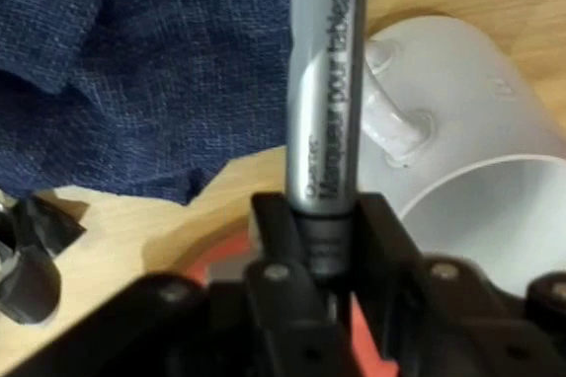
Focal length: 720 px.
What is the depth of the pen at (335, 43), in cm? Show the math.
Physical span ≈ 1.4 cm
Edge pixels: (291, 42), (363, 45)
Apparent span = √((363 - 291)² + (45 - 42)²) = 72 px
Distance = focal length · physical span / apparent span = 720 · 1.4 / 72 = 14.0 cm
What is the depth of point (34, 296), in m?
0.407
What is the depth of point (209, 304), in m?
0.124
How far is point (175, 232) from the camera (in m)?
0.447
